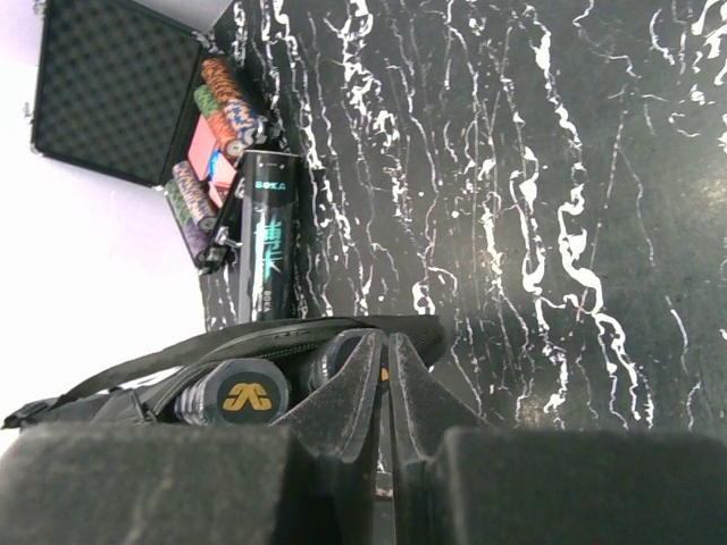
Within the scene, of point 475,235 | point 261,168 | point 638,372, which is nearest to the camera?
point 638,372

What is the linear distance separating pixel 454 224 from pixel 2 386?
72.0cm

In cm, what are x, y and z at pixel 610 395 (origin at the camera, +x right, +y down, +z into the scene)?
(18.8, 9.4, 36.1)

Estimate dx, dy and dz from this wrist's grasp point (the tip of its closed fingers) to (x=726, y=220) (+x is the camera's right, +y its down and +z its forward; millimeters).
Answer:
(226, -55, 151)

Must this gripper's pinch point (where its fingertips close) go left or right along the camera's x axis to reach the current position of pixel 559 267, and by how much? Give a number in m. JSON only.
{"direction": "right", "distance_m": 0.151}

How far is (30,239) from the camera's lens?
31.96 inches

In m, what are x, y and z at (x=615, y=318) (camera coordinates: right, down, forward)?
(0.188, 0.034, 0.356)

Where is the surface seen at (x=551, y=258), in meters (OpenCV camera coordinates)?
(0.154, -0.012, 0.393)

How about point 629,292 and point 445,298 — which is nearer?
point 629,292

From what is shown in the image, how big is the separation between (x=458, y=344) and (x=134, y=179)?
708mm

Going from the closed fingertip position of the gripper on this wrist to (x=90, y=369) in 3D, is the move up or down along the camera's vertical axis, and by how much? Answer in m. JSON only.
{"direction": "down", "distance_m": 0.140}

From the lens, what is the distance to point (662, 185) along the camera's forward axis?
1.073 ft

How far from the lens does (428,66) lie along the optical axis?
480 millimetres

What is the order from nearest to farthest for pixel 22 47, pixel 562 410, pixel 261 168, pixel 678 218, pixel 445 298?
1. pixel 678 218
2. pixel 562 410
3. pixel 445 298
4. pixel 261 168
5. pixel 22 47

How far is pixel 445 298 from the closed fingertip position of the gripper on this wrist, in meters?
0.339

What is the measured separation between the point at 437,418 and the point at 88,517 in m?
0.059

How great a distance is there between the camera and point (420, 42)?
1.599ft

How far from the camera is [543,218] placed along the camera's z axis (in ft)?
1.302

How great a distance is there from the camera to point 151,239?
0.937 m

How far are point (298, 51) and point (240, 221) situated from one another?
0.844 ft

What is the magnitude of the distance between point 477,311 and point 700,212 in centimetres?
19.8

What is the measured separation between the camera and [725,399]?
30.4 centimetres

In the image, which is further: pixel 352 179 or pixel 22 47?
pixel 22 47

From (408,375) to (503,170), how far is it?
0.355 meters

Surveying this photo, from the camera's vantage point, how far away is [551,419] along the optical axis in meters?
0.399

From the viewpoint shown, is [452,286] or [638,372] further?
[452,286]

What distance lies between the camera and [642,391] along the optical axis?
343mm
